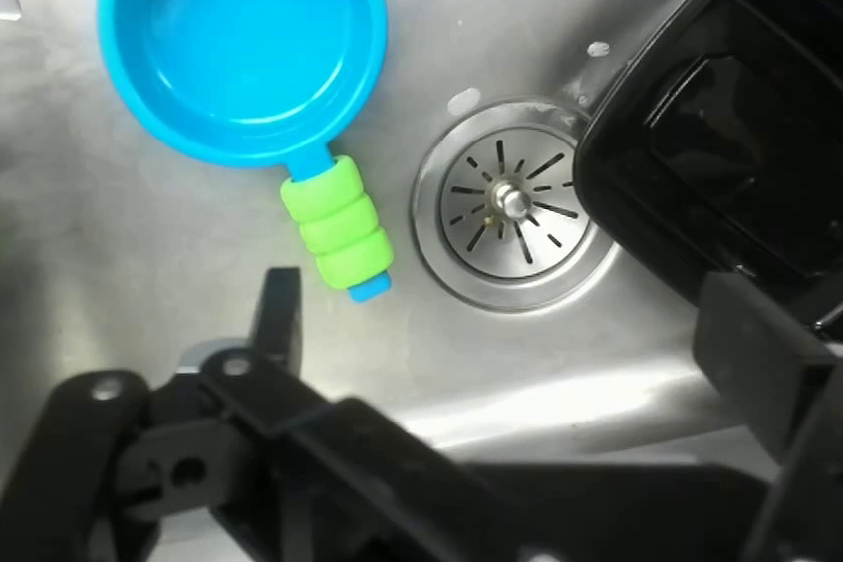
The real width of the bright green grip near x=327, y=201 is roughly three centimetres.
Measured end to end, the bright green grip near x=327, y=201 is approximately five centimetres.
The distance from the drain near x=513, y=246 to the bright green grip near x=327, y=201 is eleven centimetres.
